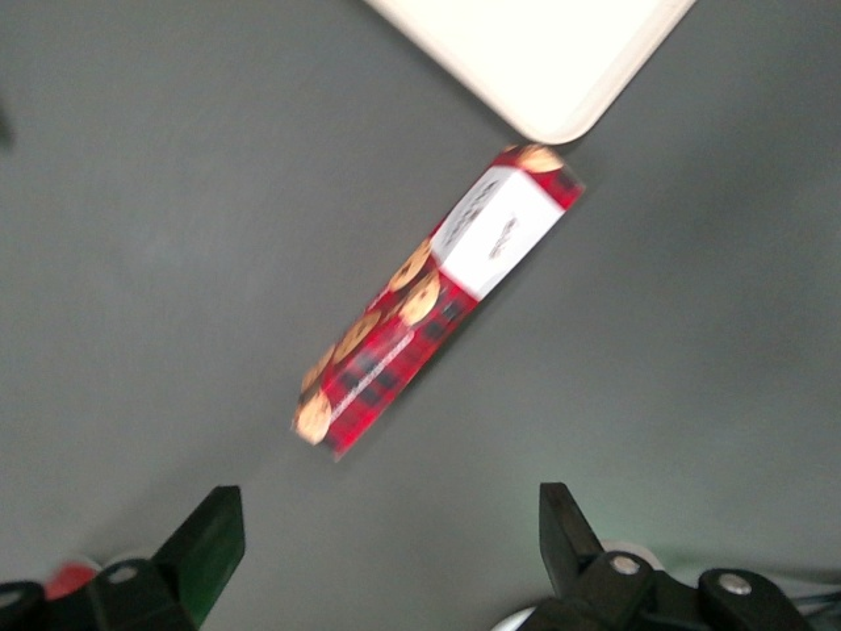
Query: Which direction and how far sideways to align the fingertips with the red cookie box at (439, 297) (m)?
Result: 0.022 m to the right, more or less.
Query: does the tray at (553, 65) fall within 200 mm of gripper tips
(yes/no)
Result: no
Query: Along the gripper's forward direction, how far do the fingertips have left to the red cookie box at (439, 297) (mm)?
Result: 161 mm.
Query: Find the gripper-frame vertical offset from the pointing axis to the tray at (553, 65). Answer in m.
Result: It's 0.201 m up.
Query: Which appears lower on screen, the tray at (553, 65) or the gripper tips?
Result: The gripper tips are lower in the shot.
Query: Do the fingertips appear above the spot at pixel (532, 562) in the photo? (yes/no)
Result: Yes.
